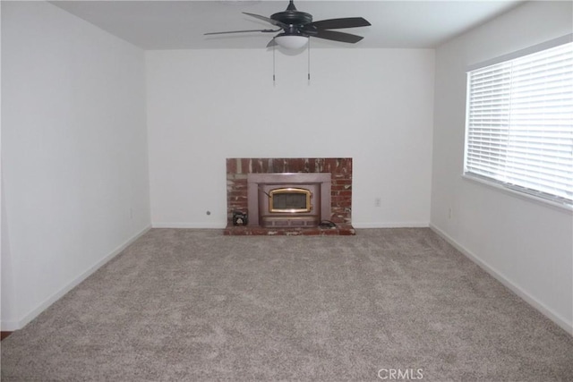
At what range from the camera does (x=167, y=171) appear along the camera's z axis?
5809 millimetres

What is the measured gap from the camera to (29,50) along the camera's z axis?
3.13 metres

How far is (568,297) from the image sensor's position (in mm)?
2930

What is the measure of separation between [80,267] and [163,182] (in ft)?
6.92

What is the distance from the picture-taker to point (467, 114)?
4.57 metres

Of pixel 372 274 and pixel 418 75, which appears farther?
pixel 418 75

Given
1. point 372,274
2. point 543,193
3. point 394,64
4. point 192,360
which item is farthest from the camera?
point 394,64

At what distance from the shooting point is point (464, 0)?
331 cm

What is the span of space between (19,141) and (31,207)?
1.53ft

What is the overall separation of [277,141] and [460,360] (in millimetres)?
3713

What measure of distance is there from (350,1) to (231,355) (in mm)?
2583

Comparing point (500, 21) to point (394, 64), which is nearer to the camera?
point (500, 21)

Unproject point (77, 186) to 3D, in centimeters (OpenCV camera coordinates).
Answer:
(-176, -4, 381)

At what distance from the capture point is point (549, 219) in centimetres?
313

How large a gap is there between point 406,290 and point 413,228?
88.8 inches

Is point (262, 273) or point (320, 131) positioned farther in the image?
point (320, 131)

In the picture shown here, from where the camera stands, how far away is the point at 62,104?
356 cm

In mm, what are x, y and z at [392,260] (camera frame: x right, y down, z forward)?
(1038, 683, 4430)

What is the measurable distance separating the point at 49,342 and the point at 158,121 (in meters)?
3.43

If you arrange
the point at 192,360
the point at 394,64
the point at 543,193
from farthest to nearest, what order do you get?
the point at 394,64
the point at 543,193
the point at 192,360

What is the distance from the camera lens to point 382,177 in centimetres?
581

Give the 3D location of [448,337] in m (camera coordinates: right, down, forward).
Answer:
(1.02, 0.92, 2.85)

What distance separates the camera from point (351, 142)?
18.9 feet
